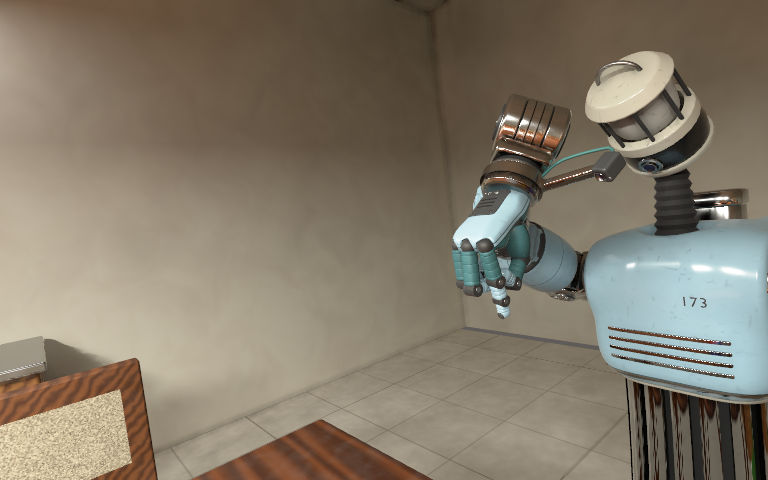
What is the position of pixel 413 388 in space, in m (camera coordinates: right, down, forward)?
(0.221, 1.110, 3.140)

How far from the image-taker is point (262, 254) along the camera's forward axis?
3.15 metres

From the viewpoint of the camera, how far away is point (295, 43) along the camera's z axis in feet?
11.16

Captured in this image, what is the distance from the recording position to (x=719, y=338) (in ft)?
2.17

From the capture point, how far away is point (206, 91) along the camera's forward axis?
2934 mm

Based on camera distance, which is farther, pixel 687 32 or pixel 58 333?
pixel 687 32

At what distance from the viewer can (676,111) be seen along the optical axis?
66.5cm

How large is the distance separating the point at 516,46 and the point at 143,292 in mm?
3565

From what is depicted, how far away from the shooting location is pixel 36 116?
233.6 centimetres

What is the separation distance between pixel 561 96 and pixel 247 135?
8.388 ft

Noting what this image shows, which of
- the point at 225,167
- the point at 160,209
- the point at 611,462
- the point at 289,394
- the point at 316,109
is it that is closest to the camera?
the point at 611,462

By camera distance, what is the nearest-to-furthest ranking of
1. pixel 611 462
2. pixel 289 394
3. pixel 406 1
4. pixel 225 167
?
pixel 611 462 < pixel 225 167 < pixel 289 394 < pixel 406 1

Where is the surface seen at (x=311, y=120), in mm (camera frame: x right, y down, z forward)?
(-599, -987, 3467)

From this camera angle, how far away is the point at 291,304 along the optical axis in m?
3.28

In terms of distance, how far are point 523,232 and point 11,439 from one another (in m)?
1.36

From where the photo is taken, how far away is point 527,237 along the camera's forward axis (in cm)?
40.6

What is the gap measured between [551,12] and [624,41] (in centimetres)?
68.4

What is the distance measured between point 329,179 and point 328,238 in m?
0.50

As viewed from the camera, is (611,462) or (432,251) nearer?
(611,462)

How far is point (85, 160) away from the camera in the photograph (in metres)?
2.47

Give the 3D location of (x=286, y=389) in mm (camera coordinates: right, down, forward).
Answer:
(-749, 1149, 3227)

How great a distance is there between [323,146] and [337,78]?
0.64m

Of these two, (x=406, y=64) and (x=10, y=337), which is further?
(x=406, y=64)
